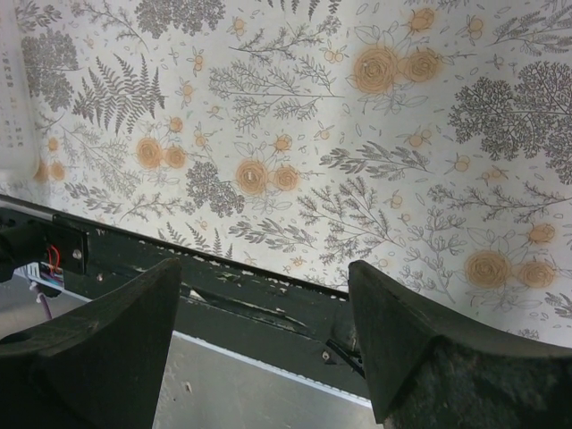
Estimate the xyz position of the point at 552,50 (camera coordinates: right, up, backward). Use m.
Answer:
(0.218, 0.135, -0.327)

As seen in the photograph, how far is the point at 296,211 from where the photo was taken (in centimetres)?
43.7

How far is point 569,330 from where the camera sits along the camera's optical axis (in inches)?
14.52

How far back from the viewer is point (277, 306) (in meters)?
0.473

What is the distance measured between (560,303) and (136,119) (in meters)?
0.504

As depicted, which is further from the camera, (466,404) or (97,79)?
(97,79)

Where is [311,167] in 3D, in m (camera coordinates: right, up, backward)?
(0.027, 0.050, -0.419)

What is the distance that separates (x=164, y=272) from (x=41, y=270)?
24.26 inches

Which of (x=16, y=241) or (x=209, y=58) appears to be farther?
(x=16, y=241)

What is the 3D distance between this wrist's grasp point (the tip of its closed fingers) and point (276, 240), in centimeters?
30.6

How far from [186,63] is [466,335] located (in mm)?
442

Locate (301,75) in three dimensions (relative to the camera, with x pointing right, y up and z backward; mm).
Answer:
(15, 143, -401)

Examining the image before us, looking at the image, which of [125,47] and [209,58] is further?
[125,47]

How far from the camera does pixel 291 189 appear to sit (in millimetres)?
433

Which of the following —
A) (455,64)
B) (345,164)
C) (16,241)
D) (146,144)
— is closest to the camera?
(455,64)

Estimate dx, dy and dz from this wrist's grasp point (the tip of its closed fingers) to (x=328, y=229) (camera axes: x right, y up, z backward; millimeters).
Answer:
(55, 4, -280)

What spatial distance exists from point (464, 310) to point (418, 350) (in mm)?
357

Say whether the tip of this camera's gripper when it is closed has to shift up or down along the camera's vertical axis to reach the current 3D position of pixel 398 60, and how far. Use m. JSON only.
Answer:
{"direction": "up", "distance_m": 0.164}

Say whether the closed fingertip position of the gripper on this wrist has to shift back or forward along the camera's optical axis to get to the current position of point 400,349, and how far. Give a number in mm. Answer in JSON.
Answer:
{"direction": "back", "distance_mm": 56}

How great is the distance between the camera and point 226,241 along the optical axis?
0.479m

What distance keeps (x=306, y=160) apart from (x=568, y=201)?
241 millimetres

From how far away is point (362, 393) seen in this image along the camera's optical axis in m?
0.454

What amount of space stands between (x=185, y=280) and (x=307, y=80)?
29.8cm

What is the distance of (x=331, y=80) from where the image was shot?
1.287ft

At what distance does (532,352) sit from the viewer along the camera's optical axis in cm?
6.3

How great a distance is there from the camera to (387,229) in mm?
407

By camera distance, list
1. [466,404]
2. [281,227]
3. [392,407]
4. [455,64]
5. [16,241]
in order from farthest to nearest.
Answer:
1. [16,241]
2. [281,227]
3. [455,64]
4. [392,407]
5. [466,404]
